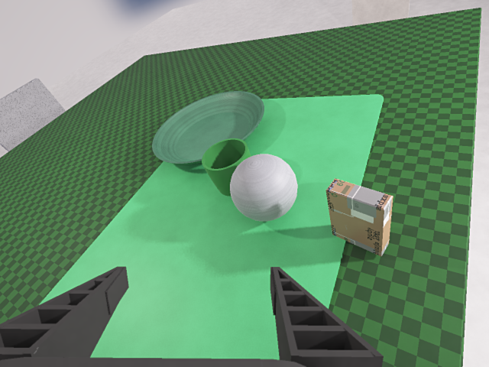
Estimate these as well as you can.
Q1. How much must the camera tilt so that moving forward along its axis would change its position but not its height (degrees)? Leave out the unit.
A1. 42

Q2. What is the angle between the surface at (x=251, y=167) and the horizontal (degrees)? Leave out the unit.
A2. 9

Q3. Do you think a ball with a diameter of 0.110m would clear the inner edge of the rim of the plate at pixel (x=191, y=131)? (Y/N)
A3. Y.

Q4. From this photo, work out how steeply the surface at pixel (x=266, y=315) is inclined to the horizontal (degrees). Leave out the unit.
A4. 0

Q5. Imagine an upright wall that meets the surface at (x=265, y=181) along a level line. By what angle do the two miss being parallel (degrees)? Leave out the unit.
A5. 52

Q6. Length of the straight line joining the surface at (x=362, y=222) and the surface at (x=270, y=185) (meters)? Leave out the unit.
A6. 0.080

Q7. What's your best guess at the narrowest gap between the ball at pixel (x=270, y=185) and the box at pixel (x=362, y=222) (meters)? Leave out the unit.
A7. 0.038

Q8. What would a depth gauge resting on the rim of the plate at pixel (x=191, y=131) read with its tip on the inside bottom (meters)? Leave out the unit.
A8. 0.022

